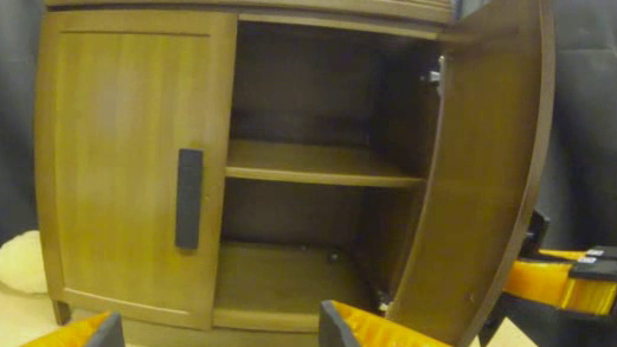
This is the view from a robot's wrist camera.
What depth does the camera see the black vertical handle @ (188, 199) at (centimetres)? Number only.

47.4

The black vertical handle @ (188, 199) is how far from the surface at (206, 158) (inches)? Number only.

2.7

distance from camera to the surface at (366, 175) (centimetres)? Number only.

57.1

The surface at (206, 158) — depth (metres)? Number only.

0.489

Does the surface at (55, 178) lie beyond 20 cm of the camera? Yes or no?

yes

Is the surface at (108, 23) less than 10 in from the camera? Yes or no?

no

